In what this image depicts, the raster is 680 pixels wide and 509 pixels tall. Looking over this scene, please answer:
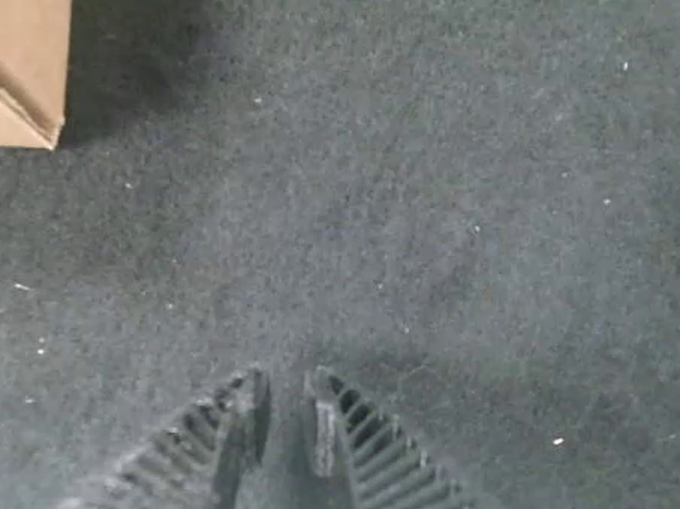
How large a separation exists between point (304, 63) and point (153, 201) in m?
0.043

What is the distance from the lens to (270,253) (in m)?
0.135

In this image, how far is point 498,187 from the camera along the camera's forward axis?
0.468ft

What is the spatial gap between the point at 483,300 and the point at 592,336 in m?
0.024

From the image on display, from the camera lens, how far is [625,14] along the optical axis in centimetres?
15.5

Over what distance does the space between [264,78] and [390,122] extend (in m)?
0.028

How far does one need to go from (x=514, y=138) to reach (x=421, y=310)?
42 mm

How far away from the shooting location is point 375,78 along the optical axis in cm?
14.4

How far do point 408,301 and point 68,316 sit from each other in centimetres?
6.6

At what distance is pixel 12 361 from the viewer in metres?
0.129

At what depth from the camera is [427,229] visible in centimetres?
14.0

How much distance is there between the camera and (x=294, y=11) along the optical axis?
0.152 meters

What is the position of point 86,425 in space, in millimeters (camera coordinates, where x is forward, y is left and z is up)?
(129, 49, -33)

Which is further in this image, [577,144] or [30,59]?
[577,144]

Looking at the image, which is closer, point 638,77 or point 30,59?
point 30,59

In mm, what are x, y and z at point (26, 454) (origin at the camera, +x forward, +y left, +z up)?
(128, 60, -38)

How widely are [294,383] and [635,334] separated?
0.070 metres

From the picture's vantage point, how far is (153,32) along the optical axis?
0.149 meters

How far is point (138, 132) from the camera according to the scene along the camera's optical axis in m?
0.140

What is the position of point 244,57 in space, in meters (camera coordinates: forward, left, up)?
(0.145, 0.020, 0.042)
